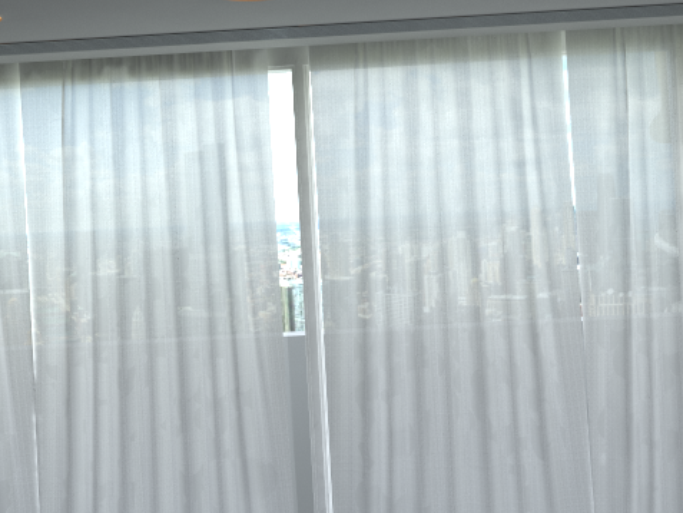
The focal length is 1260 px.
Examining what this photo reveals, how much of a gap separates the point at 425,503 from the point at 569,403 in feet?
2.46

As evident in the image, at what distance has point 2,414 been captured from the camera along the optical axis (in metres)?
5.62

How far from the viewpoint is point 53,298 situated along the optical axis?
18.4 ft

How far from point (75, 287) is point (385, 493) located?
162 cm

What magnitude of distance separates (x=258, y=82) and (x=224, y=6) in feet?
3.59

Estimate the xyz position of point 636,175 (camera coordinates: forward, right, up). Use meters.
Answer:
(5.47, 1.28, 0.35)

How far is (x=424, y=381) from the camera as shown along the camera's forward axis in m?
5.46

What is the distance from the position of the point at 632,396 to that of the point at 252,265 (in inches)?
67.9

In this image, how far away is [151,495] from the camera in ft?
18.3

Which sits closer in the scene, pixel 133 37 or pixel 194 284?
pixel 133 37

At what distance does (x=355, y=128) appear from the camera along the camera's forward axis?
5.44 metres

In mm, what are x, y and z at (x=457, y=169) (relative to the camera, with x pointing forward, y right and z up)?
(5484, 504, 377)

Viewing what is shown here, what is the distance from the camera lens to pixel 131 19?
4.61 meters

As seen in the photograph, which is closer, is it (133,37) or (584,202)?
(133,37)

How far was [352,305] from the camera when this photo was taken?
18.1 feet

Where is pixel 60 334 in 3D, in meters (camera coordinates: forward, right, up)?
(5.63, -1.25, -0.34)

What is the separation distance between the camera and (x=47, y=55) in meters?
5.32

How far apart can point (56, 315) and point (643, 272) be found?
2577mm

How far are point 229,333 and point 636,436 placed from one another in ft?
5.95

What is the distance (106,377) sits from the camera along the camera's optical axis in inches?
221
